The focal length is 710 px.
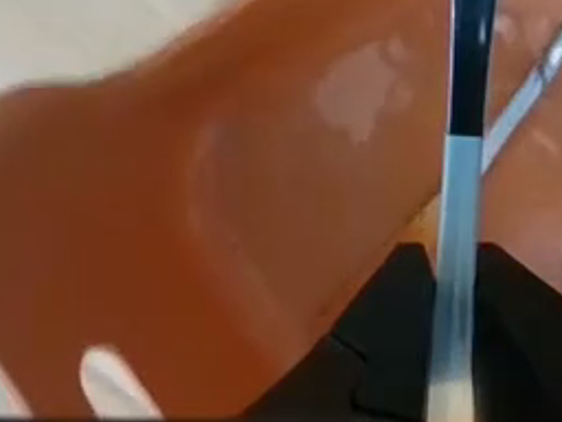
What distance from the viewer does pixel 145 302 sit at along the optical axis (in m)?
0.18

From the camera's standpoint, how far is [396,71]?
18.5cm

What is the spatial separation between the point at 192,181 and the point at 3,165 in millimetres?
63

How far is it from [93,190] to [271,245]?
52 millimetres

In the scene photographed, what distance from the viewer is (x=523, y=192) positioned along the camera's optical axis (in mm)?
180

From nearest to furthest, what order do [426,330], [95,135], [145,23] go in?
[426,330] → [95,135] → [145,23]

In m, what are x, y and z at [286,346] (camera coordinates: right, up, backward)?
(0.002, -0.037, -0.203)

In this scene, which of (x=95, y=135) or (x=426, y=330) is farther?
(x=95, y=135)

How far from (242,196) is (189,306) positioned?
0.107 ft

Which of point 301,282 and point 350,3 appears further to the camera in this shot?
point 301,282

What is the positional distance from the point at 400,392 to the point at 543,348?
0.02 meters

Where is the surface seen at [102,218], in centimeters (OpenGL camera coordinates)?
(-4.1, -0.1, -17.4)

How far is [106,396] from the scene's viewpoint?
0.717ft

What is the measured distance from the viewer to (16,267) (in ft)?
0.49

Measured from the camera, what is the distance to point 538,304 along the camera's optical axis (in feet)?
0.26

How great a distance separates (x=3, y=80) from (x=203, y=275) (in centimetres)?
8.0

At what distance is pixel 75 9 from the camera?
0.20m

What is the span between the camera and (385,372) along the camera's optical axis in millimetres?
67

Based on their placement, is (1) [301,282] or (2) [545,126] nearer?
(2) [545,126]

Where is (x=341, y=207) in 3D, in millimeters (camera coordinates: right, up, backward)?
(17, 1, -195)

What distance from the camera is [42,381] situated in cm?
14.5

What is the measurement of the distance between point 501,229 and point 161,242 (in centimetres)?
8.9

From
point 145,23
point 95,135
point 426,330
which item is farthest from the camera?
point 145,23
